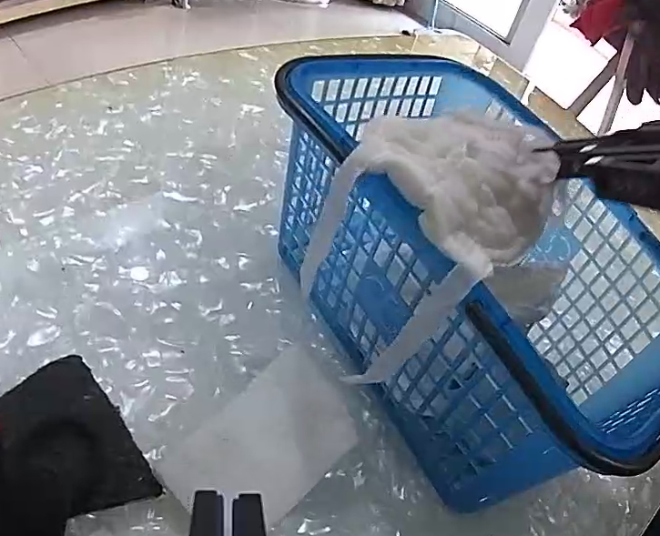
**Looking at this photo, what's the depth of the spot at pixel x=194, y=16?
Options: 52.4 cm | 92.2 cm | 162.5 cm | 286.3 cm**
162.5 cm

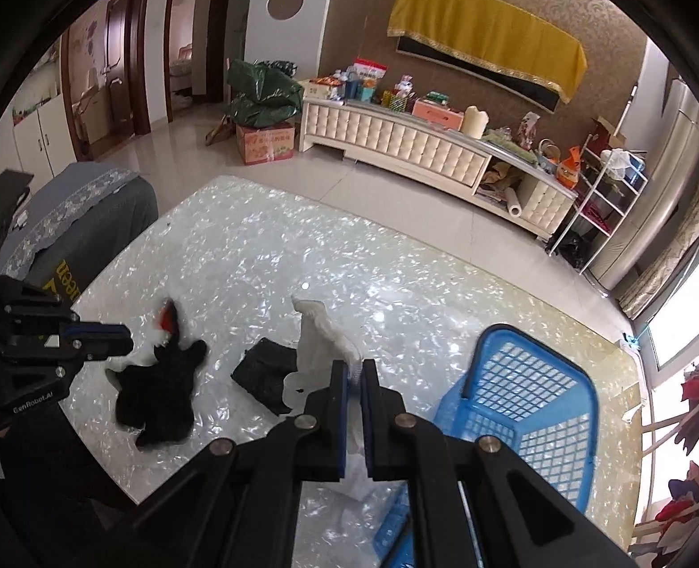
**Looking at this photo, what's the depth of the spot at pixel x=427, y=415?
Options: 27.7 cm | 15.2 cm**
27.7 cm

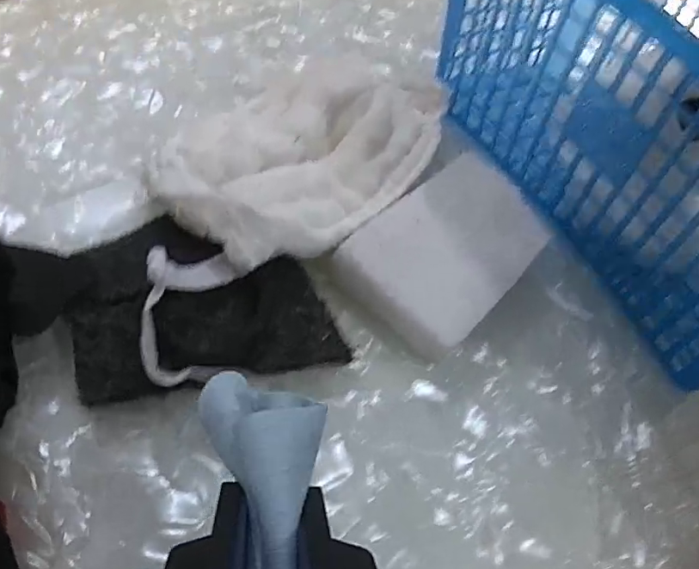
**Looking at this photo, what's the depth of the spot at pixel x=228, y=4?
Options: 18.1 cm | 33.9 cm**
33.9 cm

